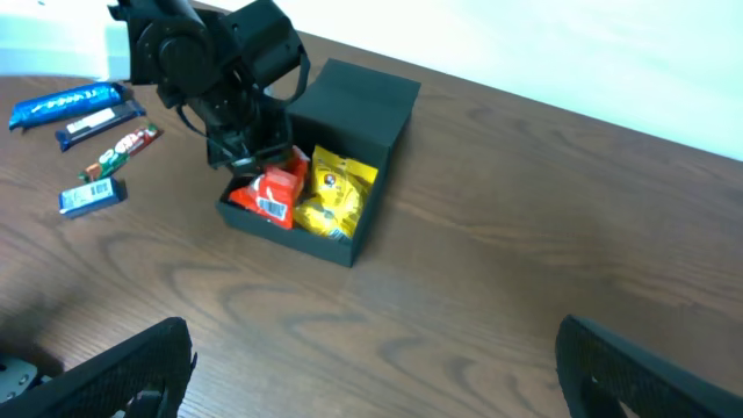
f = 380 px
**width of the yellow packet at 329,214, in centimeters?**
8.3

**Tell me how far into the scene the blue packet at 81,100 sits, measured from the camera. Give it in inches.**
25.5

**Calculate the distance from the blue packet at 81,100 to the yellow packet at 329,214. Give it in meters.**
0.492

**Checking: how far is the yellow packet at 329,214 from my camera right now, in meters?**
0.551

